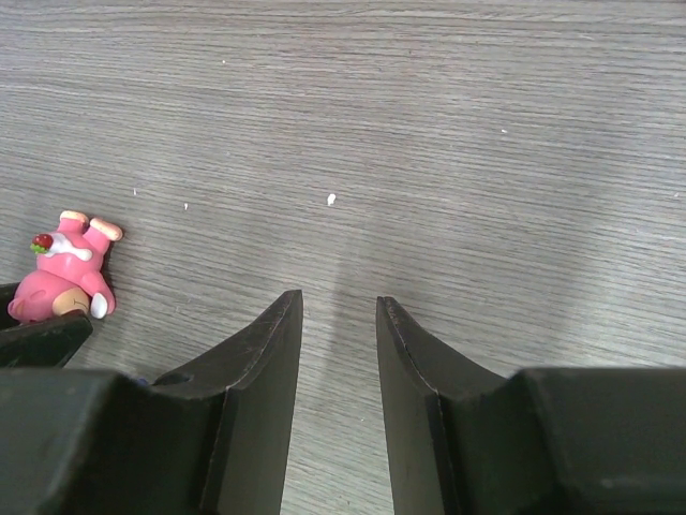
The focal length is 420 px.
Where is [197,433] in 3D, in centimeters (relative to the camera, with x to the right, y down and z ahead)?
(-1.8, 2.1, 5.0)

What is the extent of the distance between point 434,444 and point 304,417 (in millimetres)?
153

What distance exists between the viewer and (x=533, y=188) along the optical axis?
175 millimetres

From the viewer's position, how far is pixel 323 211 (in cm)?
20.0

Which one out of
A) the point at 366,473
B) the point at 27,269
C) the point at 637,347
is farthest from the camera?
the point at 27,269

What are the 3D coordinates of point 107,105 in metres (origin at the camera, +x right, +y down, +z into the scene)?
(-0.136, -0.087, 0.238)

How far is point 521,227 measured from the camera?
0.176 metres

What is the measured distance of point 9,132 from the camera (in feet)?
0.845

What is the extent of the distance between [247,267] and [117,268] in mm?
80

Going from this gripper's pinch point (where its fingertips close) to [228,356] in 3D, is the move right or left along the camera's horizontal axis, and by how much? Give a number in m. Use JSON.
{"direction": "left", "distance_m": 0.022}

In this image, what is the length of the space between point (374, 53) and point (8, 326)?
226 mm

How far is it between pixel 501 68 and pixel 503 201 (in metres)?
0.058

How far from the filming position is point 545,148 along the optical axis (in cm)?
17.5

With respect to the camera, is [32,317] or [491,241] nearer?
[491,241]

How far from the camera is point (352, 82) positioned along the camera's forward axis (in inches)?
7.83

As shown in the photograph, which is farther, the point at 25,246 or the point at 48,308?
the point at 25,246

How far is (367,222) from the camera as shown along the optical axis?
19.4 centimetres

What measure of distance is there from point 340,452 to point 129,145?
0.197 m

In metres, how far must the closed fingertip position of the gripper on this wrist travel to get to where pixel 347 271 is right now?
0.048

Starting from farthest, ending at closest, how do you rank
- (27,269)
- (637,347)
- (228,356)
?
(27,269) → (637,347) → (228,356)

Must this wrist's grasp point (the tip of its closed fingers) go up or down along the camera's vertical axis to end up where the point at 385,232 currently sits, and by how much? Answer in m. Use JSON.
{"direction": "up", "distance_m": 0.029}

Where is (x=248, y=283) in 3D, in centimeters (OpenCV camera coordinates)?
(-4.8, 1.3, 20.9)

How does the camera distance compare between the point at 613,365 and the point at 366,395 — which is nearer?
the point at 613,365

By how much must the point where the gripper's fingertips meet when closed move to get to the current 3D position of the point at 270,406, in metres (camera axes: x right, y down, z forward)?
(-0.013, 0.014, -0.060)

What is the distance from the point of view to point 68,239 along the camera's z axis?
21.5 cm

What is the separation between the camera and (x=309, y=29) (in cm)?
20.6

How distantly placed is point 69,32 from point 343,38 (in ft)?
0.568
